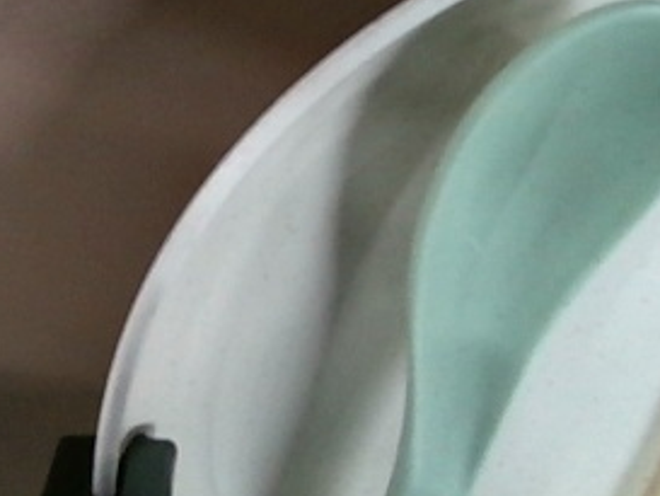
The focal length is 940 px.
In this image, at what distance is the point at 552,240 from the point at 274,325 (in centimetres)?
4.9

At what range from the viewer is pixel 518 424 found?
19.4 cm

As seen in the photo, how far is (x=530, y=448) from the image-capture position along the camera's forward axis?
0.198 m

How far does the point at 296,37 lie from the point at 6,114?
4.6cm

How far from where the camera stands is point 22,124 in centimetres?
13.7

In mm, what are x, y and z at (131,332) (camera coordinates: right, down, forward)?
(-30, 13, 139)

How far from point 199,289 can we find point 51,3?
0.052m

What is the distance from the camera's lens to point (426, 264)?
0.160 m

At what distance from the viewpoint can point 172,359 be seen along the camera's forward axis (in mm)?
158

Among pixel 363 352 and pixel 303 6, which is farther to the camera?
pixel 363 352

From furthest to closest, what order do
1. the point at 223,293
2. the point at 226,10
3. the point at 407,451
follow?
the point at 407,451
the point at 223,293
the point at 226,10

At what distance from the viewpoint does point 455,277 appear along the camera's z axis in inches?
6.43

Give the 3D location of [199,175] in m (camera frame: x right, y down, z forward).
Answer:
(-0.021, -0.012, 0.151)

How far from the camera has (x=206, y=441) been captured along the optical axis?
6.69 inches

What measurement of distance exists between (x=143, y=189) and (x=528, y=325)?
7.1cm

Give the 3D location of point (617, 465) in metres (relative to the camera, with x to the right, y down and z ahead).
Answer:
(0.057, 0.043, 0.205)

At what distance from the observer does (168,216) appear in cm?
15.3

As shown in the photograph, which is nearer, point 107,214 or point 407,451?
point 107,214

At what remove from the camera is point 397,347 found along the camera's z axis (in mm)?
178

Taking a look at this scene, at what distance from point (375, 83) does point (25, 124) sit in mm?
55

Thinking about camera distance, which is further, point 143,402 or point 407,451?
point 407,451

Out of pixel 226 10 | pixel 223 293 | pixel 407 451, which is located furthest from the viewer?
pixel 407 451

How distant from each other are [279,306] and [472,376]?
0.037m
